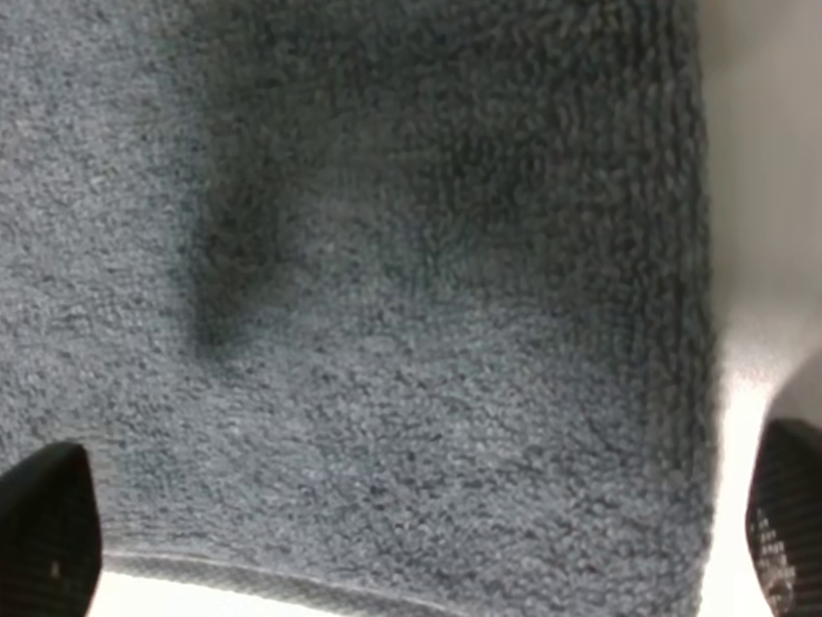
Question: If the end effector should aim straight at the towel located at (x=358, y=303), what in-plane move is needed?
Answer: 0.3 inches left, 0.9 inches up

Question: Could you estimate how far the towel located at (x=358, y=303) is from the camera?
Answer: 5.3 inches

